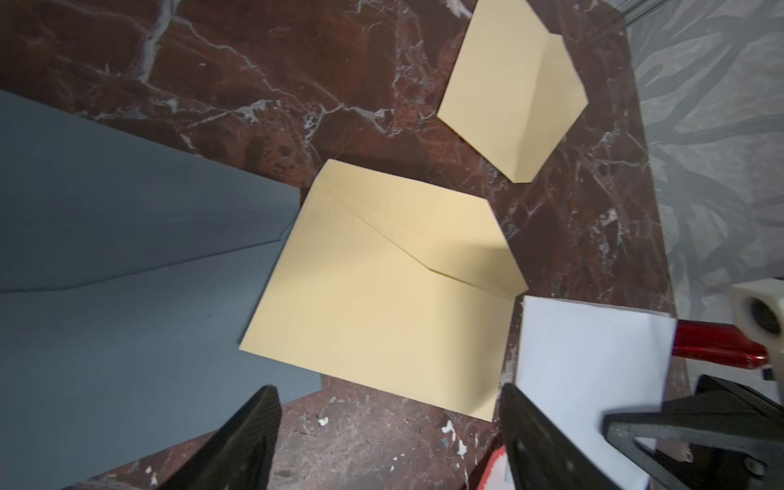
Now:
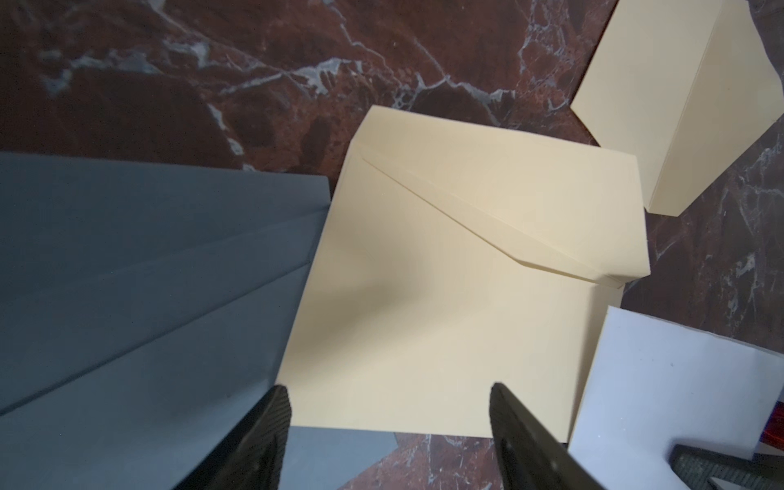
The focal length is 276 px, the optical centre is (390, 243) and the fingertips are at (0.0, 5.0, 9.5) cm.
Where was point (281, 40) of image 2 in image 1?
[225, 92]
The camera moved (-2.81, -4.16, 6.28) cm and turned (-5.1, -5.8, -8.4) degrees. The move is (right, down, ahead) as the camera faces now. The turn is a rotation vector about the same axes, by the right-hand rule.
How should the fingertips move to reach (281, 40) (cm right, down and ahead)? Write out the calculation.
Same point in image 1: (225, 92)
Lens distortion: small
Without the rotation = (225, 92) rotated by (5.1, 5.8, 8.4) degrees = (278, 46)
Shift in y = 46 − 40 = 6 px, too small to triangulate
Depth ≈ 10.5 cm
Right of the camera ≈ -4.2 cm
Down from the camera ≈ -7.3 cm
Offset = (right, down, depth) − fingertips = (-4.2, -7.3, 10.5) − (0.0, 5.0, 9.5) = (-4.2, -12.3, 1.0) cm
If I closed now, would that point be between the fingertips? no
